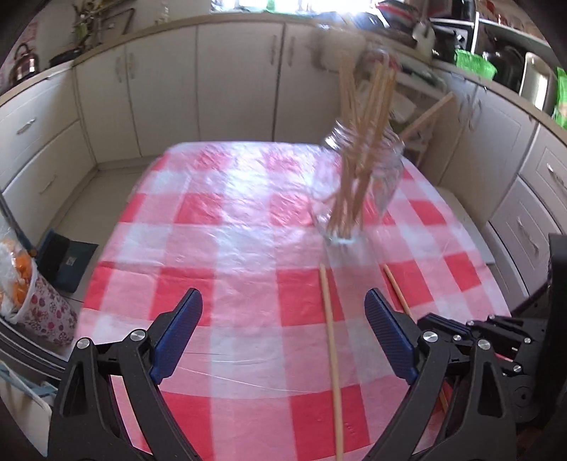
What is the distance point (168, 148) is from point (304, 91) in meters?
0.75

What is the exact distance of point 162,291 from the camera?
0.554ft

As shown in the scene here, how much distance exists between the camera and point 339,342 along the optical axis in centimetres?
15.7

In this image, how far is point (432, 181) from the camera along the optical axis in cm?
86.1

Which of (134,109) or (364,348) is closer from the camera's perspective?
(364,348)

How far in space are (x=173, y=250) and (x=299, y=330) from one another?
0.468ft

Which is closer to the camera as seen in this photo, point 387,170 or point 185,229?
point 387,170

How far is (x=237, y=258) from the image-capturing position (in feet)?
0.68

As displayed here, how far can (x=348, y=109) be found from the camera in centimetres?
17.2

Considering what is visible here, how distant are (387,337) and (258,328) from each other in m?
0.11

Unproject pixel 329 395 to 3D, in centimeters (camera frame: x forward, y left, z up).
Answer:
(12.5, -3.5, -12.1)

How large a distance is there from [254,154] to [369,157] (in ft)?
0.74

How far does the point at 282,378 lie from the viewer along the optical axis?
133 mm

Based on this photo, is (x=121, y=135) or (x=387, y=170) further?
(x=121, y=135)

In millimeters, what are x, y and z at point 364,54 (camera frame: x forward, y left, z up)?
(625, -338, 716)

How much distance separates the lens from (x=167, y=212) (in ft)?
0.78

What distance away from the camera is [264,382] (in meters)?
0.13
